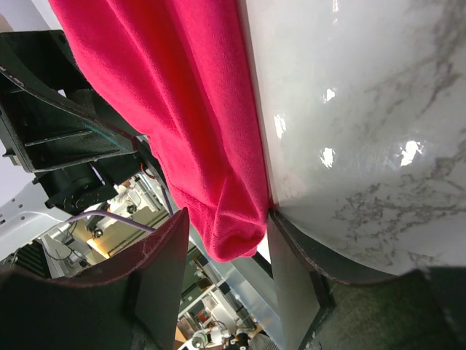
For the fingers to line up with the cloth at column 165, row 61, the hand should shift 2.3 centimeters to the left.
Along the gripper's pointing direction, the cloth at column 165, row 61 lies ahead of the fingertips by 2.2 centimeters.
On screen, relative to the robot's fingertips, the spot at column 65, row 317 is lower.
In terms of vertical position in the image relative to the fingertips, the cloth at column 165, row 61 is further up.
